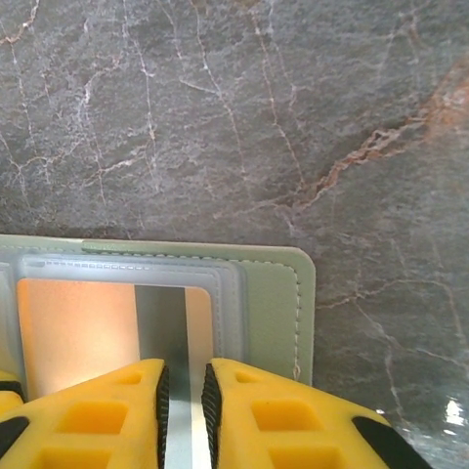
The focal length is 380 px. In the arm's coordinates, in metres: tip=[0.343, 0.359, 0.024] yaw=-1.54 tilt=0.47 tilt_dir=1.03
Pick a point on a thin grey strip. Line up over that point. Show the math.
Thin grey strip: at (174, 327)
Spot straight below the gripper: (189, 375)
Error right in the image ≈ -0.005 m
Error up in the image ≈ 0.012 m
Image right, in the arm's axes = (cos(yaw), sin(yaw)) = (cos(-1.54), sin(-1.54)) = (0.031, -1.000)
Image up, in the arm's axes = (-sin(yaw), cos(yaw)) = (1.000, 0.031)
Move = error right × image right + error up × image up = -0.005 × (0.031, -1.000) + 0.012 × (1.000, 0.031) = (0.012, 0.005) m
Goal = tip + move = (0.343, 0.359) + (0.012, 0.005) = (0.355, 0.364) m
Distance to move = √(0.012² + 0.005²) = 0.013 m
Already lined up (within 0.02 m)? 0.013 < 0.02, so yes
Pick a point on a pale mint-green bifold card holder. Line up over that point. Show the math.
Pale mint-green bifold card holder: at (272, 293)
Spot straight below the gripper: (189, 375)
Error right in the image ≈ 0.018 m
Error up in the image ≈ 0.022 m
Image right, in the arm's axes = (cos(yaw), sin(yaw)) = (cos(-1.54), sin(-1.54)) = (0.031, -1.000)
Image up, in the arm's axes = (-sin(yaw), cos(yaw)) = (1.000, 0.031)
Move = error right × image right + error up × image up = 0.018 × (0.031, -1.000) + 0.022 × (1.000, 0.031) = (0.023, -0.017) m
Goal = tip + move = (0.343, 0.359) + (0.023, -0.017) = (0.366, 0.342) m
Distance to move = √(0.023² + (-0.017)²) = 0.029 m
Already lined up (within 0.02 m)? 0.029 ≥ 0.02, so no
